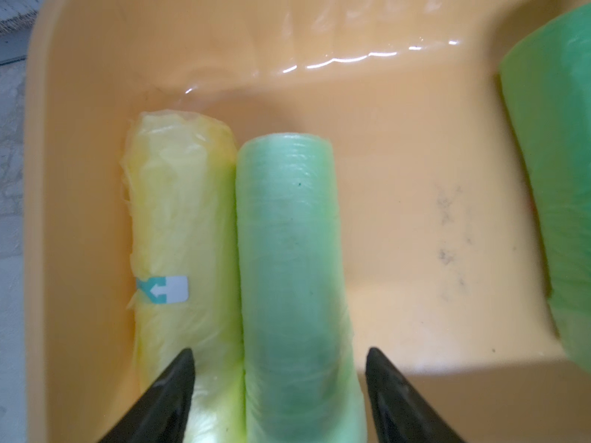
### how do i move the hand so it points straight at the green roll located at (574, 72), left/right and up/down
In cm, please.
11.9 cm to the right; 9.1 cm up

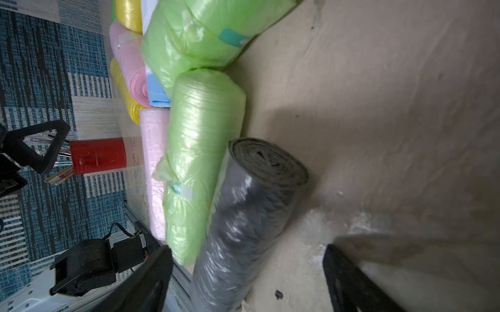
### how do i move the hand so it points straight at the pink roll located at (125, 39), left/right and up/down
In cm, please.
14.6 cm to the left; 10.9 cm up

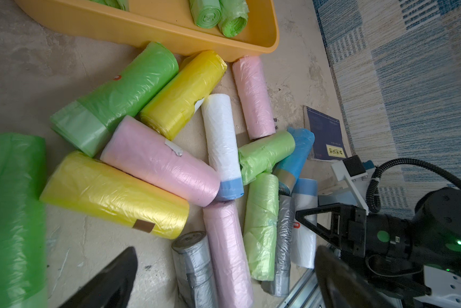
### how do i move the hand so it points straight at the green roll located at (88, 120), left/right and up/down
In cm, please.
13.0 cm to the left; 3.6 cm up

